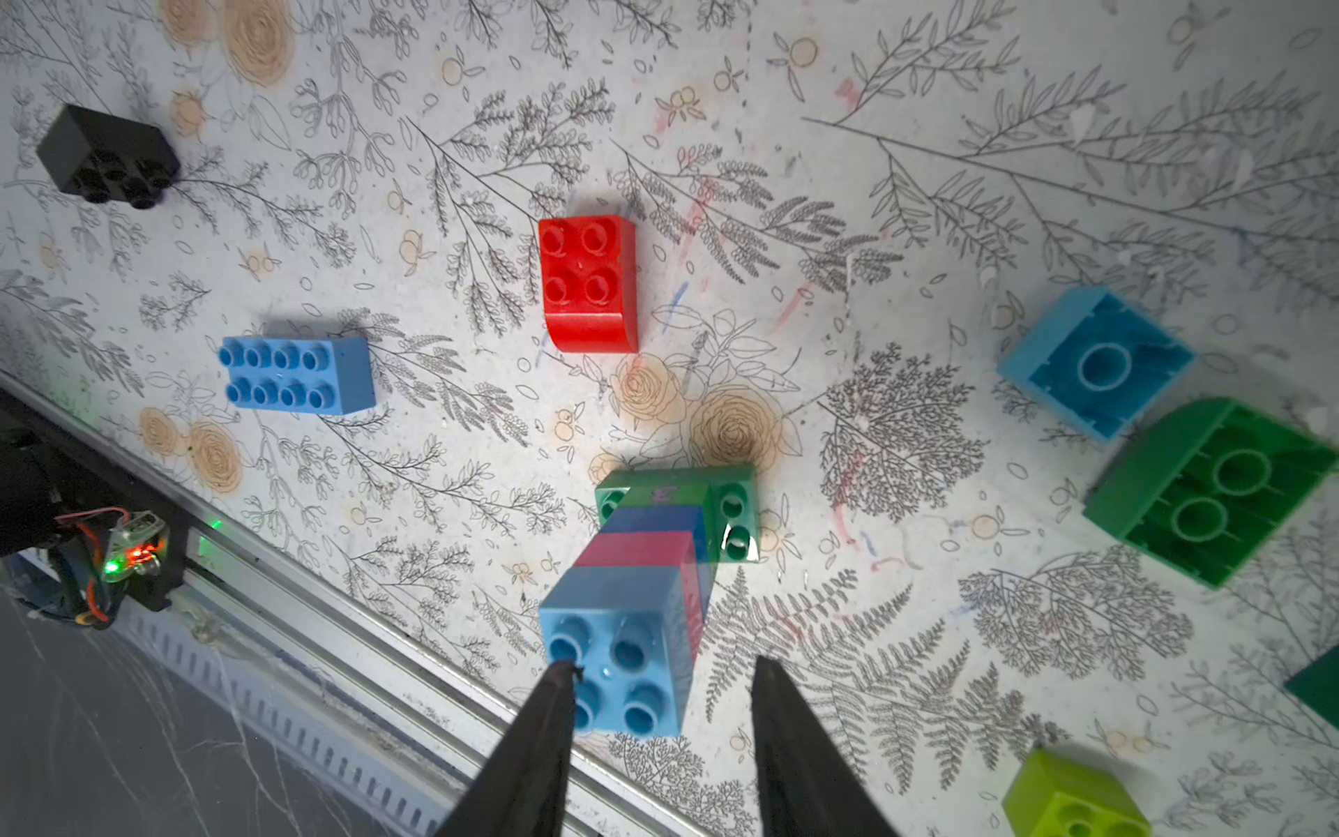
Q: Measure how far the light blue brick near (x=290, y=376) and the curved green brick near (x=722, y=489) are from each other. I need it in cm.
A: about 20.3 centimeters
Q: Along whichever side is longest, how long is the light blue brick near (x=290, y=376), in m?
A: about 0.067 meters
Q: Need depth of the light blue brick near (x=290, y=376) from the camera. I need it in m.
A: about 0.216 meters
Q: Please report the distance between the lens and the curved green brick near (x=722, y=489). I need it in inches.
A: about 7.0 inches
